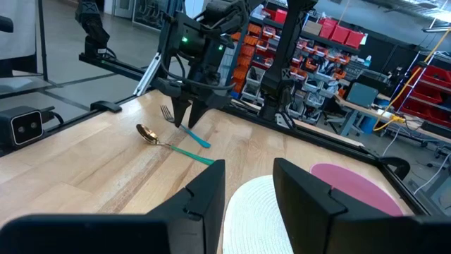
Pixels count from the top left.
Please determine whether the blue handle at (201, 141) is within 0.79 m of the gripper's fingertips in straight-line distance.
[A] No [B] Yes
[B]
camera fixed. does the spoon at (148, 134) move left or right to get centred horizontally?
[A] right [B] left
[A]
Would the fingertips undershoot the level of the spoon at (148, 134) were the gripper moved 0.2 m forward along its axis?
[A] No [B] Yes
[B]
